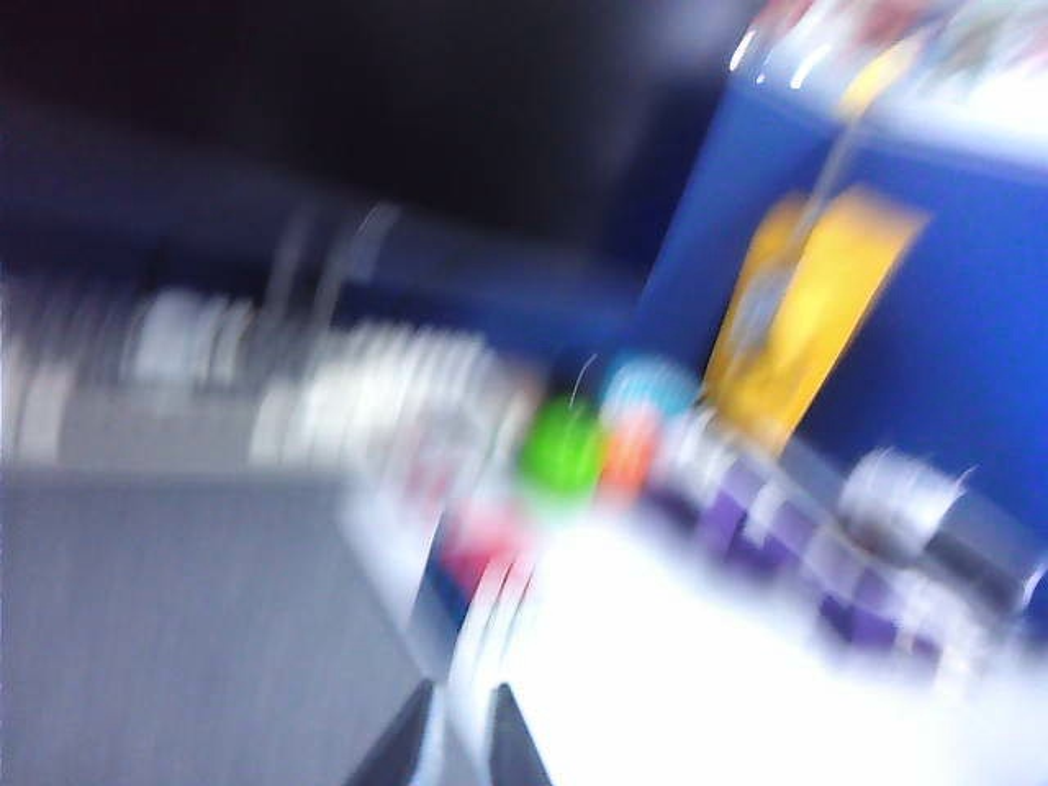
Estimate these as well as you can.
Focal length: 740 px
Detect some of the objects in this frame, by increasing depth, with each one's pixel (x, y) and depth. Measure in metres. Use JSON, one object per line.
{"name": "purple and white package", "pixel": [868, 618], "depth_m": 0.577}
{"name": "purple and white package", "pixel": [935, 621], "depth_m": 0.611}
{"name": "purple and white package", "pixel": [775, 534], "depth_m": 0.635}
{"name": "purple and white package", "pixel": [739, 485], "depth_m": 0.670}
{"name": "orange object", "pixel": [632, 441], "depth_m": 0.711}
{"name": "light blue object", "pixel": [632, 380], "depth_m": 0.875}
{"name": "yellow sign", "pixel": [791, 313], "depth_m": 0.879}

